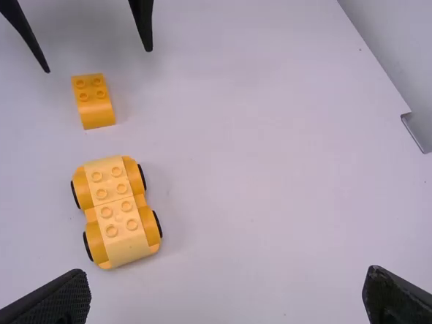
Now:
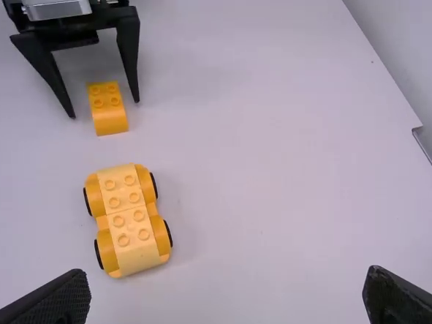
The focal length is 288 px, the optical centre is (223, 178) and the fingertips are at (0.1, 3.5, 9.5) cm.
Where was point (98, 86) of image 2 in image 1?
[83, 79]
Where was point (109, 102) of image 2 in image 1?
[94, 95]
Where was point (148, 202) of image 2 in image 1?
[136, 194]
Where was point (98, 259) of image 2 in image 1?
[87, 251]
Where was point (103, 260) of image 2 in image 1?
[92, 252]
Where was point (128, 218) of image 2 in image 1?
[116, 208]
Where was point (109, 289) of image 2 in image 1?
[101, 282]
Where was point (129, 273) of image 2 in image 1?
[118, 265]
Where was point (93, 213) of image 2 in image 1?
[81, 206]
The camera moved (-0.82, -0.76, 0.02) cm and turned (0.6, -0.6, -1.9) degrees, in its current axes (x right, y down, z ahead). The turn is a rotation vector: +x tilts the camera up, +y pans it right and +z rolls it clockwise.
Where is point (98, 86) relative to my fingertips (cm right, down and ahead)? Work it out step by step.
Same point in image 1: (83, 79)
Lens distortion: small
Corrected for the turn = (83, 79) rotated by (-0.6, 0.6, 1.9) degrees = (90, 78)
Parallax in x = 90 - 98 = -8 px, too small to triangulate
Depth by eye: about 29.1 cm
Right of the camera: about -12.8 cm
Down from the camera: about -9.4 cm
Offset = (right, down, depth) - fingertips = (-12.8, -9.4, 29.1) - (0.1, 3.5, 9.5) = (-12.9, -12.9, 19.6) cm
Is that point where the fingertips would close? no
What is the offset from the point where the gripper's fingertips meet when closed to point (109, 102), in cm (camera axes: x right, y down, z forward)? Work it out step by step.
Same point in image 1: (94, 95)
Lens distortion: small
Corrected for the turn = (94, 95) rotated by (-0.6, 0.6, 1.9) degrees = (101, 94)
Parallax in x = 101 - 109 = -8 px, too small to triangulate
Depth by eye: about 28.8 cm
Right of the camera: about -11.6 cm
Down from the camera: about -7.8 cm
Offset = (right, down, depth) - fingertips = (-11.6, -7.8, 28.8) - (0.1, 3.5, 9.5) = (-11.7, -11.3, 19.3) cm
Is that point where the fingertips would close? no
